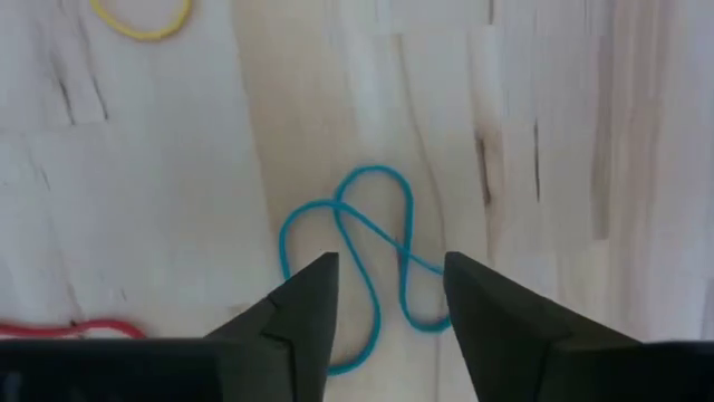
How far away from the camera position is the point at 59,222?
12.0 centimetres

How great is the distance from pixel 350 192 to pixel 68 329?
11.1cm

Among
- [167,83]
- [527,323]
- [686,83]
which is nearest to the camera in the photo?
[527,323]

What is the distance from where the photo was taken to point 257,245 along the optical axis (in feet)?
0.424

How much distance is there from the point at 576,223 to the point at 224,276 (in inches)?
5.37

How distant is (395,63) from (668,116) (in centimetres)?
11.0

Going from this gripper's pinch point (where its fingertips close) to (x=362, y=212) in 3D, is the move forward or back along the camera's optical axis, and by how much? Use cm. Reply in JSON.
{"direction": "forward", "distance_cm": 2.3}

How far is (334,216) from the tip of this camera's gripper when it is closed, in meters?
0.032

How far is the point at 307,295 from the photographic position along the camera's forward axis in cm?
7.5

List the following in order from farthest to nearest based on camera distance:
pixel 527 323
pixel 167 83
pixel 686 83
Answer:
pixel 686 83 → pixel 167 83 → pixel 527 323

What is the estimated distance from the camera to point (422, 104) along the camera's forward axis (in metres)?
0.127

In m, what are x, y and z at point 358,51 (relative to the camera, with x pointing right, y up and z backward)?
(0.000, 0.051, -0.121)

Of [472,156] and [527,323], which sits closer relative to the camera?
[527,323]

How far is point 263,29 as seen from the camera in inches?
4.58

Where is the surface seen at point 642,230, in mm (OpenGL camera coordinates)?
(117, -11, -148)

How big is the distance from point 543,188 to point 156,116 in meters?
0.140

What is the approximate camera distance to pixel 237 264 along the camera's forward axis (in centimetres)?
13.0

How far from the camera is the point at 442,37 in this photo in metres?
0.124

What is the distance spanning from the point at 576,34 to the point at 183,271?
0.164 m

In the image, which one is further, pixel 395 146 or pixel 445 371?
pixel 445 371

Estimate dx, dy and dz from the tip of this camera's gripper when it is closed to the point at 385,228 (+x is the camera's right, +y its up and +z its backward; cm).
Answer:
(0.0, 0.9, -2.5)

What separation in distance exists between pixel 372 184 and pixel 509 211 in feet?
0.179

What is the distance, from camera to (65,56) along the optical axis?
0.111 meters

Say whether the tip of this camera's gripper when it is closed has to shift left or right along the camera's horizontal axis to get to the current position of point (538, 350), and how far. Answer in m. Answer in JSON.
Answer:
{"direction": "right", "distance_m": 0.020}

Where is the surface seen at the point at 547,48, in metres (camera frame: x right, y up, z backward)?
(0.068, 0.055, -0.129)

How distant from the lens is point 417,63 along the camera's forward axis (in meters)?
0.124

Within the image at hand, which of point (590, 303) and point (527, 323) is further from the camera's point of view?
point (590, 303)
